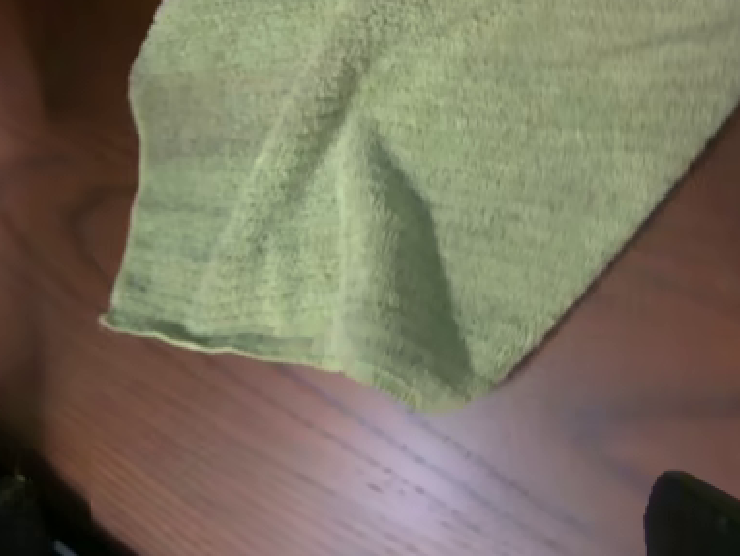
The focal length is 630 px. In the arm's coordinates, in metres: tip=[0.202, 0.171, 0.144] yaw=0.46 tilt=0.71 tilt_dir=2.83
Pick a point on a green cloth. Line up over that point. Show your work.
Green cloth: at (427, 113)
Going straight down, the gripper lands at: (560, 407)
Offset right in the image: about -0.053 m
Offset up in the image: about 0.117 m
Image right, in the arm's axes = (cos(yaw), sin(yaw)) = (cos(0.46), sin(0.46)) = (0.896, 0.444)
Image up, in the arm's axes = (-sin(yaw), cos(yaw)) = (-0.444, 0.896)
Move = offset right * image right + offset up * image up = -0.053 * (0.896, 0.444) + 0.117 * (-0.444, 0.896) = (-0.099, 0.081) m
Target = tip + move = (0.202, 0.171) + (-0.099, 0.081) = (0.103, 0.252) m
Distance to move = sqrt((-0.099)^2 + 0.081^2) = 0.128 m
Lined up before the move (within 0.02 m)? 0.128 >= 0.02, so no
